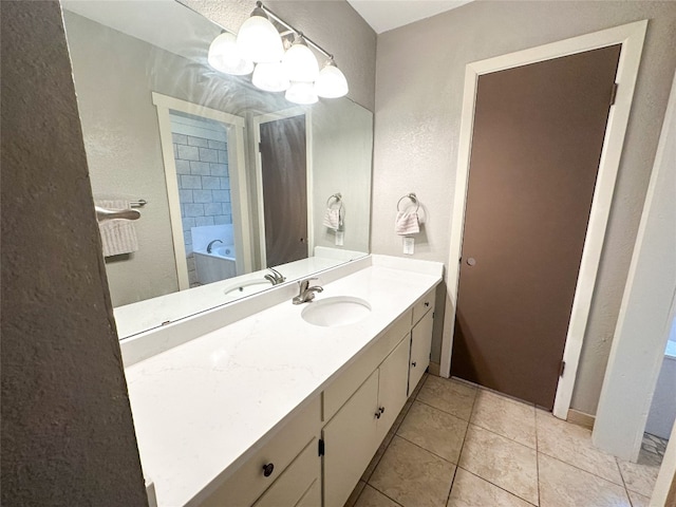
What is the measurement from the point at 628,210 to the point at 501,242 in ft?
1.81

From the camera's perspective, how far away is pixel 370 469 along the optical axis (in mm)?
1342

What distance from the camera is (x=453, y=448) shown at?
4.77 ft

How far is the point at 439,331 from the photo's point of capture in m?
1.96

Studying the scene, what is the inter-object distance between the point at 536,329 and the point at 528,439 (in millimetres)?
596

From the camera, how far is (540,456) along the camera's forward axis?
1.41m

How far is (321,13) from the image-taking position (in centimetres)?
141

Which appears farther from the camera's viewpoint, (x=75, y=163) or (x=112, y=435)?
(x=112, y=435)

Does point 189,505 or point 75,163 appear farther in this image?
point 189,505

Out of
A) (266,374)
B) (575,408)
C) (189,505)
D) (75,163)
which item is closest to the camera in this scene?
(75,163)

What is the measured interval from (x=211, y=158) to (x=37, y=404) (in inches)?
38.2

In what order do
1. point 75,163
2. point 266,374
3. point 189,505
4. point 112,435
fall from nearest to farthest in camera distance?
point 75,163
point 112,435
point 189,505
point 266,374

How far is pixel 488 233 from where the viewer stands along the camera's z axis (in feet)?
5.49

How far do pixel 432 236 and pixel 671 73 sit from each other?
124cm

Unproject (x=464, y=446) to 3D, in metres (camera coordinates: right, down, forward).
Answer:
(0.67, 1.02, 1.47)

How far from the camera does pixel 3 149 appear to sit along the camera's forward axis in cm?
24

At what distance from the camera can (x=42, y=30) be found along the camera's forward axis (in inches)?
10.2

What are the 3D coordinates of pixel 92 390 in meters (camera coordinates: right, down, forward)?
(-0.29, 0.16, 0.33)

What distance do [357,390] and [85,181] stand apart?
1.00m

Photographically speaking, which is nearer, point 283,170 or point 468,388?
point 283,170

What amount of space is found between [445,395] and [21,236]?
209 centimetres

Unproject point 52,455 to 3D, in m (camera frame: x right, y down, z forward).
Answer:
(-0.30, 0.22, 0.30)

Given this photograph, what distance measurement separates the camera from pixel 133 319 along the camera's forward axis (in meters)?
0.90
